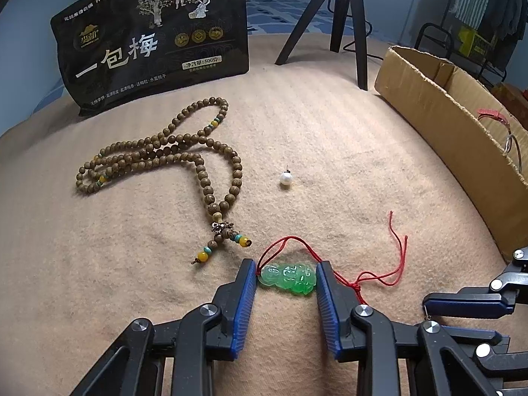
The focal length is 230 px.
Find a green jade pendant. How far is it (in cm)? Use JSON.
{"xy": [299, 278], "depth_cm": 11.8}
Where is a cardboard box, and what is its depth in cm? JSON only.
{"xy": [436, 96], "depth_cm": 15.5}
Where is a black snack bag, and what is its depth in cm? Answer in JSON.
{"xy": [149, 33], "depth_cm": 16.8}
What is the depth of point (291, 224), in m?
0.14
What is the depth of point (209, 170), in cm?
15.7
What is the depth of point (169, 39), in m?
0.18
